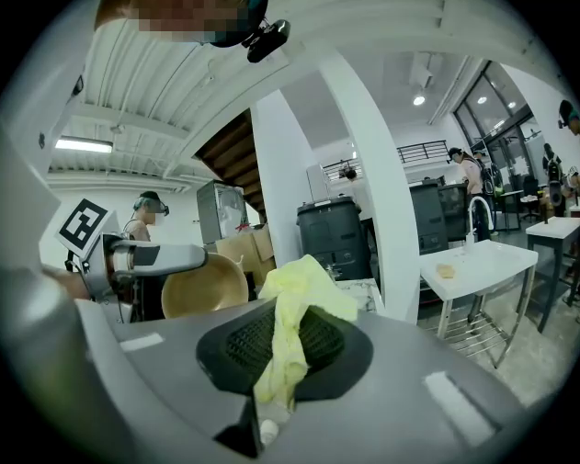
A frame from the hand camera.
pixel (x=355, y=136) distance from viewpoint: 66.7 centimetres
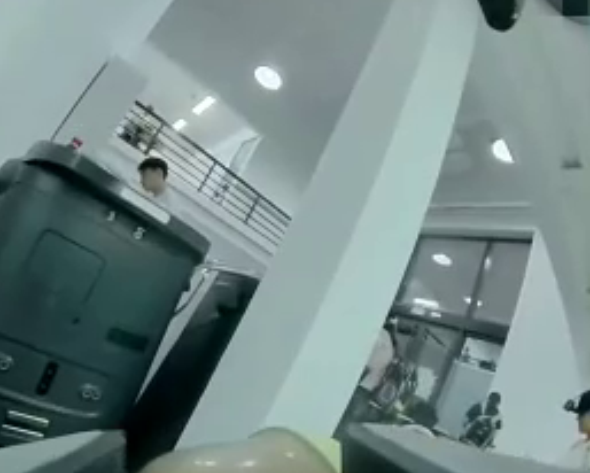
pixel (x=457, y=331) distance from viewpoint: 563.4 centimetres
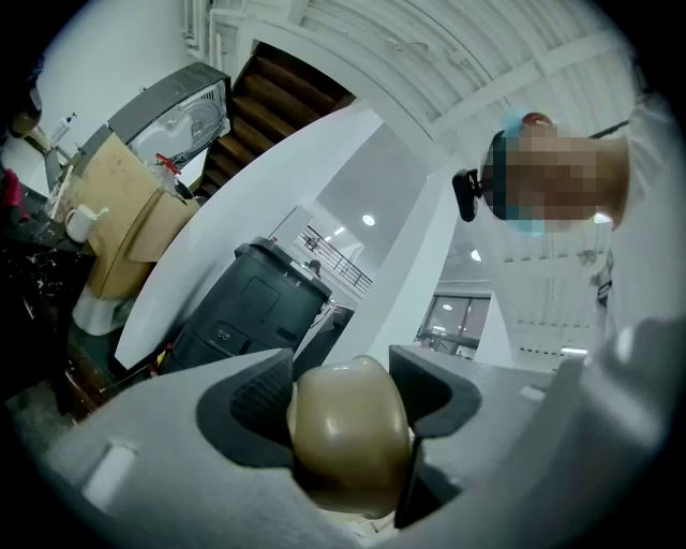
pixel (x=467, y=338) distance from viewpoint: 433.0 centimetres
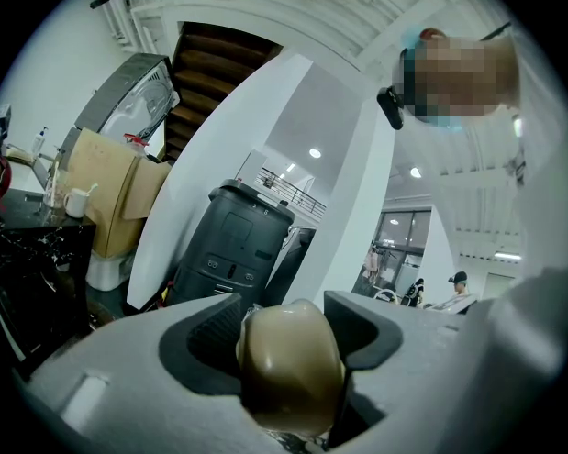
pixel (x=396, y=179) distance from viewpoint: 450.5 centimetres
